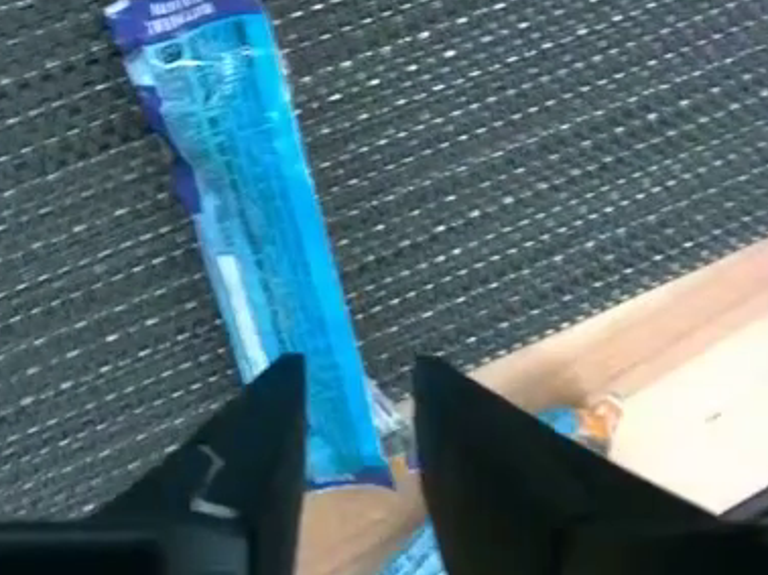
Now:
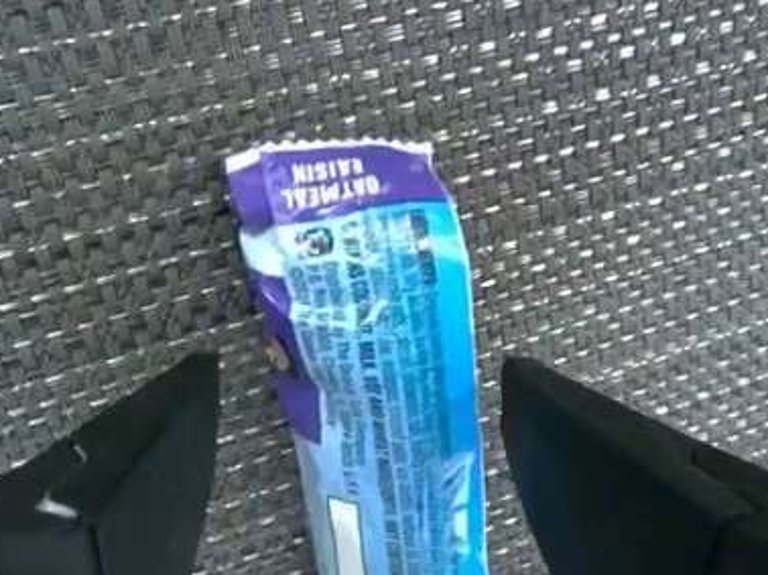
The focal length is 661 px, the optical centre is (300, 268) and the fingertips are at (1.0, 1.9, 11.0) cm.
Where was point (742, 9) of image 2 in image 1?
out of view
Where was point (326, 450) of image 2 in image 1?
[206, 216]
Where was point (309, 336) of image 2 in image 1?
[175, 122]
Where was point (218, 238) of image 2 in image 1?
[115, 74]
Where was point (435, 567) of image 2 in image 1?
[298, 294]
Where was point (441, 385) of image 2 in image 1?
[271, 143]
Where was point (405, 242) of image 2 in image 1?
[231, 44]
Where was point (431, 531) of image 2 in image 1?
[288, 261]
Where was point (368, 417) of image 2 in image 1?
[226, 177]
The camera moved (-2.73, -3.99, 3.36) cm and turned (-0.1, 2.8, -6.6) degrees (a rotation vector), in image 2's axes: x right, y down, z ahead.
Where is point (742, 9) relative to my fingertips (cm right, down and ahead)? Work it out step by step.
Same point in image 1: out of view, so can't triangulate
Depth ≈ 10.9 cm
Right of the camera = (x - centre x) * depth / focal length = (742 - 300) * 10.9 / 661 = 7.3 cm
Down from the camera = (y - centre y) * depth / focal length = (9 - 268) * 10.9 / 661 = -4.3 cm
From the fingertips = (right, down, depth) - fingertips = (7.3, -4.3, 10.9) - (1.0, 1.9, 11.0) = (6.3, -6.2, -0.1) cm
Between the fingers? no
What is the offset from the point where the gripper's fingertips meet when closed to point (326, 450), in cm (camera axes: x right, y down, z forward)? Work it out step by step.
Same point in image 1: (206, 216)
Lens distortion: small
Corrected for the turn = (206, 216) rotated by (0.1, -2.8, 6.6) degrees = (180, 202)
Shift in y = 202 - 450 = -248 px
Pixels from centre = 202 - 268 = -66 px
Depth = (focal length * move down - pixels from centre * move ahead) / shift = (661 * (-3.99) - (-66) * 3.36) / (-248) = (-2637.39 - (-221.76)) / (-248) = -2415.63 / (-248) = 9.7 cm
Right of the camera = (x - centre x) * depth / focal length = (326 - 300) * 9.7 / 661 = 0.4 cm
Down from the camera = (y - centre y) * depth / focal length = (450 - 268) * 9.7 / 661 = 2.7 cm
From the fingertips = (right, down, depth) - fingertips = (0.4, 2.7, 9.7) - (1.0, 1.9, 11.0) = (-0.6, 0.8, -1.3) cm
Between the fingers? yes
